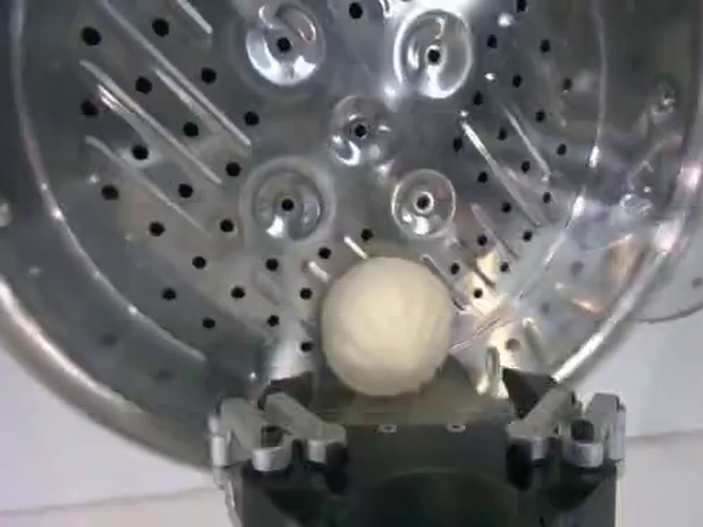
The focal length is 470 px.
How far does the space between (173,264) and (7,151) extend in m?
0.076

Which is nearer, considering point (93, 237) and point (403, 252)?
point (93, 237)

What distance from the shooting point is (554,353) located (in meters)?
0.229

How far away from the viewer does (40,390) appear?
15.01 inches

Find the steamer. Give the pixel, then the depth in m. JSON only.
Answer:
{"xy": [285, 201], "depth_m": 0.235}

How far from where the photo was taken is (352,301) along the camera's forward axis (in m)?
0.234

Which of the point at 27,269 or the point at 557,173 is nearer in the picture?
the point at 27,269

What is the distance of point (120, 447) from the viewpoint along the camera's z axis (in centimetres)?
41.1

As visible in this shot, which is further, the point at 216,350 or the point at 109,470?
the point at 109,470

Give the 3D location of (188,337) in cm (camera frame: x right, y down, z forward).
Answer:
(-8.1, 3.7, 24.0)

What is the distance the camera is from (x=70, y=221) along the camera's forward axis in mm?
208

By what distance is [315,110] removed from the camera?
22.2 cm

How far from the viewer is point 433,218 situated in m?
0.251

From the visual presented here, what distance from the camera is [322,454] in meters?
0.123

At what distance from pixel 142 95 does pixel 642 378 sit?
598 millimetres

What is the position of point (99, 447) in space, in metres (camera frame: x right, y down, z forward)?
(-0.212, 0.156, 0.407)

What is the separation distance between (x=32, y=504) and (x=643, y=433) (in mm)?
672

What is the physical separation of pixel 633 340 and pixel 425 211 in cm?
41.2
